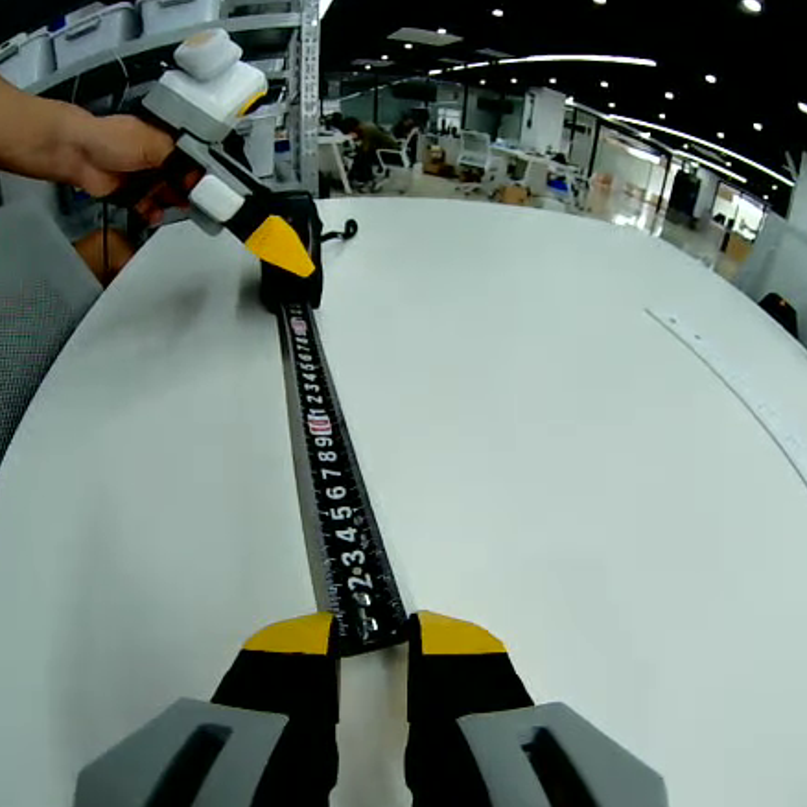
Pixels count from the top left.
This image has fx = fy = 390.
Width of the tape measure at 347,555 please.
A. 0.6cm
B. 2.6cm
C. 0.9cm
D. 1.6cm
B.
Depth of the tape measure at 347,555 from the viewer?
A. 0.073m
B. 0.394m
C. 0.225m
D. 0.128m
D.
